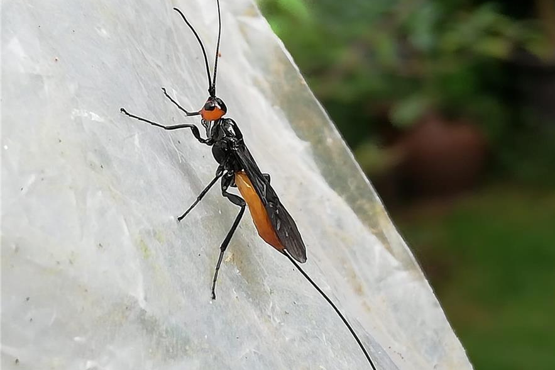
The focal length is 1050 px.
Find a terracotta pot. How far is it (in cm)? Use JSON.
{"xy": [440, 156], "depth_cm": 242.4}
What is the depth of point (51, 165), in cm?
67.7
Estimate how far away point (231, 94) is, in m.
0.935
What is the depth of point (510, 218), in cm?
234.1
